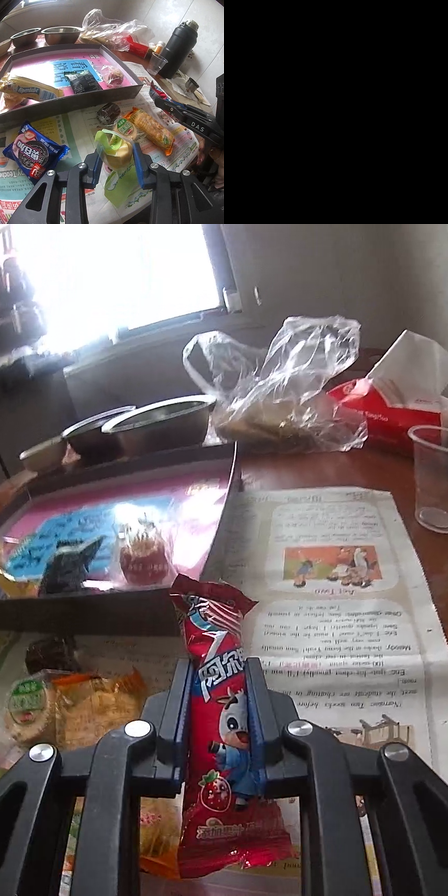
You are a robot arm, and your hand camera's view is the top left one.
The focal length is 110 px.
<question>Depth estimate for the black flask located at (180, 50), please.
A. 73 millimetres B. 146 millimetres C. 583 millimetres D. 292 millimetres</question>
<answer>D</answer>
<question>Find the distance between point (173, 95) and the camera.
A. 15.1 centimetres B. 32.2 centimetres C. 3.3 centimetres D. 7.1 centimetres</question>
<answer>B</answer>
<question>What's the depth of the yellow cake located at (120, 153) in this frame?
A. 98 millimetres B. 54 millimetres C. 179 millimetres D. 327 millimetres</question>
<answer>A</answer>
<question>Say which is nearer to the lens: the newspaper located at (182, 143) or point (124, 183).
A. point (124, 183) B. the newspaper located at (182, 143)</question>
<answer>A</answer>
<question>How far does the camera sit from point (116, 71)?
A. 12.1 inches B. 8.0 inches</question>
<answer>B</answer>
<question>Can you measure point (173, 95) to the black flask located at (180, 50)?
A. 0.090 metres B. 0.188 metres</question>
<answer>B</answer>
